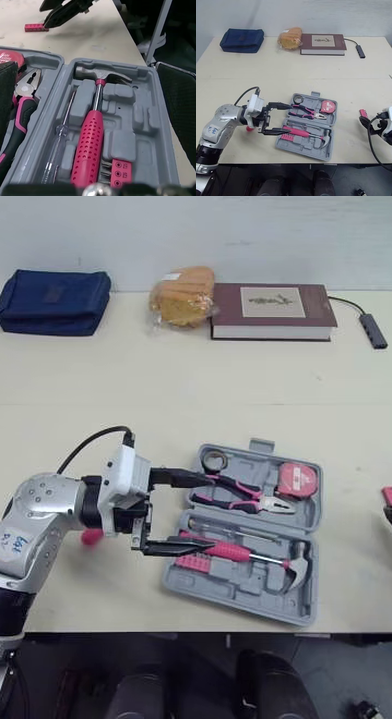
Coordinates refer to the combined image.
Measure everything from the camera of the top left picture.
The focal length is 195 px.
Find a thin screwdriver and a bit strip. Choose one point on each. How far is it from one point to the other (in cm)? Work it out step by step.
Thin screwdriver: pixel (60, 140), depth ~ 18.5 cm
Bit strip: pixel (117, 173), depth ~ 15.5 cm
Gap across the image ~ 5.1 cm
Depth gap = 18.5 - 15.5 = 3.0 cm
Straight-line distance = sqrt(gap across the image**2 + depth gap**2) = sqrt(5.1**2 + 3.0**2) = 5.9 cm
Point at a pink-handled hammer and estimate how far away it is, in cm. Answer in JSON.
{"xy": [90, 145], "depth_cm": 17.0}
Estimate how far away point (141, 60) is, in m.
0.309
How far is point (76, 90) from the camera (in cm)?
22.5
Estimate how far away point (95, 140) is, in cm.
17.5
